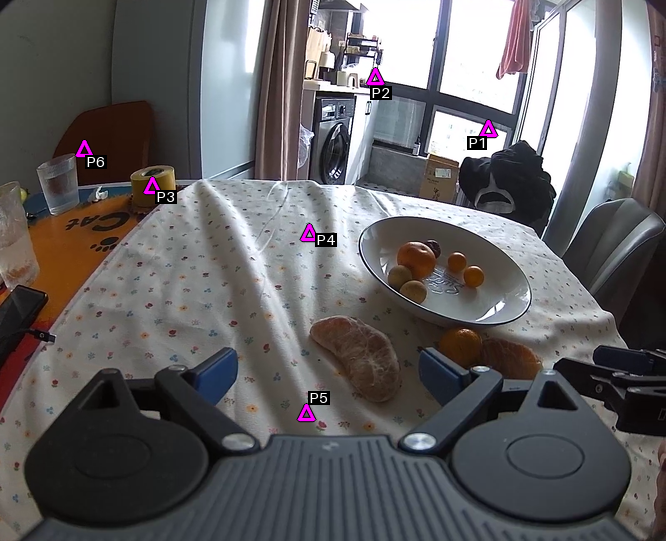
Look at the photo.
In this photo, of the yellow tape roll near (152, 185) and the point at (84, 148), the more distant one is the point at (84, 148).
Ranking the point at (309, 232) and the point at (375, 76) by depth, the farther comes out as the point at (375, 76).
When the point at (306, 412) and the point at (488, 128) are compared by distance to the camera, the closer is the point at (306, 412).
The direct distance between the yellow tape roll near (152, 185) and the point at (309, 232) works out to 28.1 centimetres.
